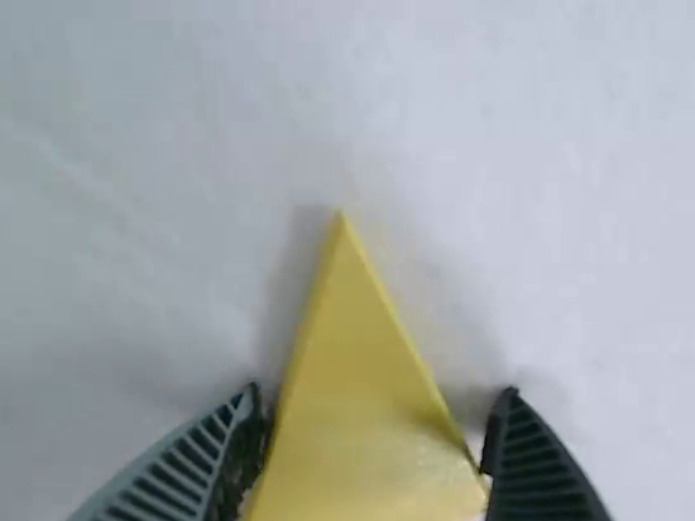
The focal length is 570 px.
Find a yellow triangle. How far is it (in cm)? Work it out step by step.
Pixel: (368, 473)
Opposite edges: (279, 408), (471, 463)
Span in pixels = sqrt((471 - 279)**2 + (463 - 408)**2) = 200 px
Actual span ~ 4.4 cm
Distance = focal length * actual span / span in pixels = 570 * 4.4 / 200 = 12.5 cm
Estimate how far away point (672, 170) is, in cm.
10.4
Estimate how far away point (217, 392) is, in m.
0.13
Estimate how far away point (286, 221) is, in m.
0.11
